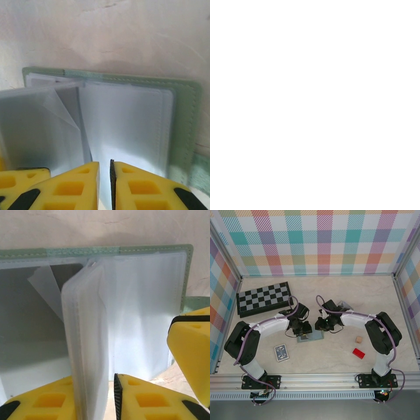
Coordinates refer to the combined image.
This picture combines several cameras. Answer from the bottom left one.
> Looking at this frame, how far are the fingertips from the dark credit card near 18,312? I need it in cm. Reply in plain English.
Around 6.1 cm to the dark credit card near 18,312.
